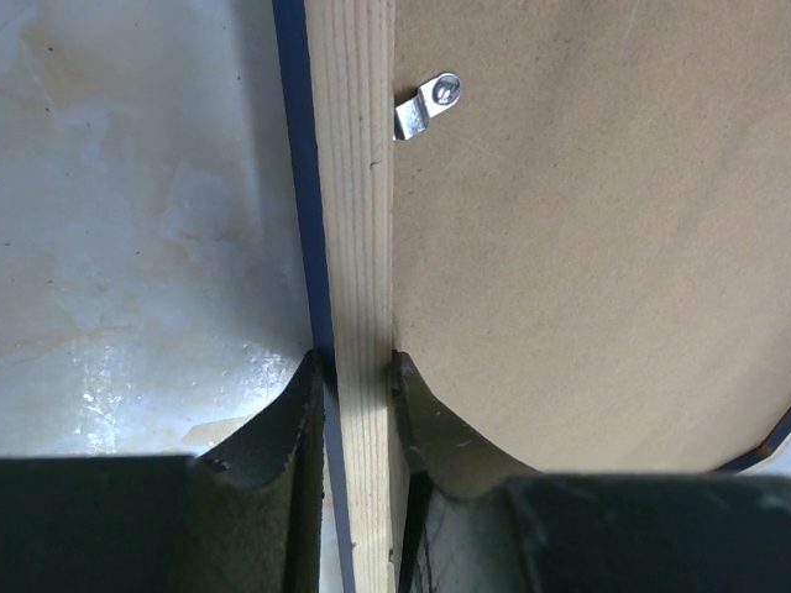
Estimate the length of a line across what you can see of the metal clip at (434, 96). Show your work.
Real span ≈ 1.8 cm
Endpoints: (394, 131), (457, 77)
Span in the image = √((457 − 394)² + (131 − 77)²) = 83 px
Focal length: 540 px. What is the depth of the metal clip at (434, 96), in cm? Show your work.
Depth = focal length × real span ÷ span in the image = 540 × 1.8 ÷ 83 = 11.7 cm
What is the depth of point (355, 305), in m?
0.130
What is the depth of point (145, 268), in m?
0.113
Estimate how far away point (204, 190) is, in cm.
10.9
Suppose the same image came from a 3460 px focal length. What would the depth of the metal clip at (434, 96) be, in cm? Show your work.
Depth = focal length × real span ÷ span in the image = 3460 × 1.8 ÷ 83 = 75.0 cm
